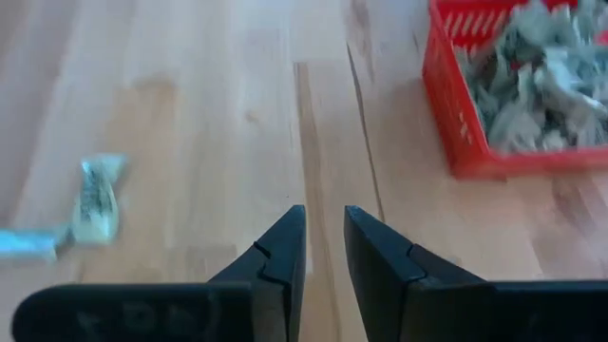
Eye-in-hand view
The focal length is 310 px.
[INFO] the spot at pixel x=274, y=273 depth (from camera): 6.2 cm
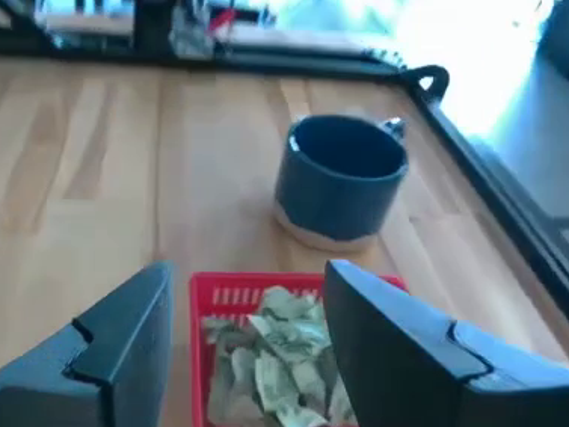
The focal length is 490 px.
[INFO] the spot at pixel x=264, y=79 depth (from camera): 69.6 cm
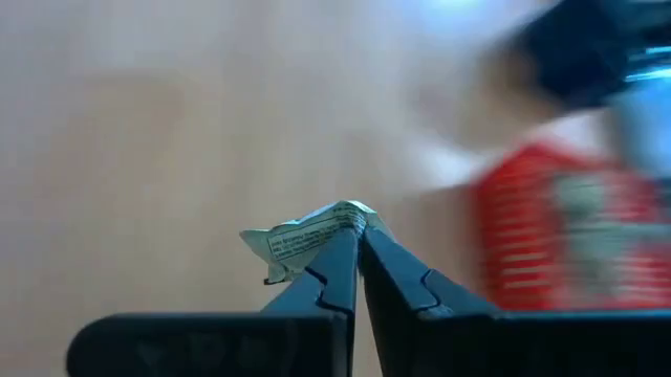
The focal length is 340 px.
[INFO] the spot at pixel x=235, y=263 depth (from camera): 14.1 cm
